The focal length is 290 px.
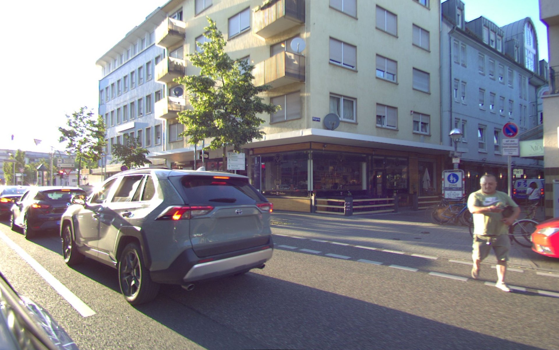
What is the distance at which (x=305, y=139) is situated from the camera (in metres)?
14.4

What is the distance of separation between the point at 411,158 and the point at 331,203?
28.3 ft

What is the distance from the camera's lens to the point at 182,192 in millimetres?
3304

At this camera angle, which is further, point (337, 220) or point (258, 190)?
point (337, 220)

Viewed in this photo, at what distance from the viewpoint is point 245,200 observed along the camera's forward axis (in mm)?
3763

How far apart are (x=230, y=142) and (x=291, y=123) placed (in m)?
3.84

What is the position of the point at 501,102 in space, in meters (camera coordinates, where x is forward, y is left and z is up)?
(27.45, -21.36, 6.59)

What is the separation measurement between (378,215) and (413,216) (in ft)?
5.21

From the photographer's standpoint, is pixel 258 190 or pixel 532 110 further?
pixel 532 110

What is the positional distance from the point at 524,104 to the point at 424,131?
17657 millimetres

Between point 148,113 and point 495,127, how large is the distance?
3219 cm

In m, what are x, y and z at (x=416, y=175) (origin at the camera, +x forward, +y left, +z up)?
(20.20, -9.85, -0.12)

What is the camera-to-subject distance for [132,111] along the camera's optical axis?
30.4 metres

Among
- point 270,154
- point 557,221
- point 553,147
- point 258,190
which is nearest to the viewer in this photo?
point 258,190

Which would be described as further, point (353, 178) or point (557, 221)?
point (353, 178)

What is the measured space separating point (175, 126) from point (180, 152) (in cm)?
528

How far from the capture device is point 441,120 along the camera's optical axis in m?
22.2

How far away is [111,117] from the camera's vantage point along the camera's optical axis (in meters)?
33.9

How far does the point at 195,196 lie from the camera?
3.28 metres

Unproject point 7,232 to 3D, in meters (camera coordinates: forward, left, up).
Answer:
(9.22, 8.51, -1.80)

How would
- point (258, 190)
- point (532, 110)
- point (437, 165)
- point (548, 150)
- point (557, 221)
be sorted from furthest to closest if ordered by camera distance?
point (532, 110) > point (437, 165) > point (548, 150) > point (557, 221) > point (258, 190)

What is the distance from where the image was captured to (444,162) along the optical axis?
72.0 ft

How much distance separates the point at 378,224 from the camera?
11.3 metres
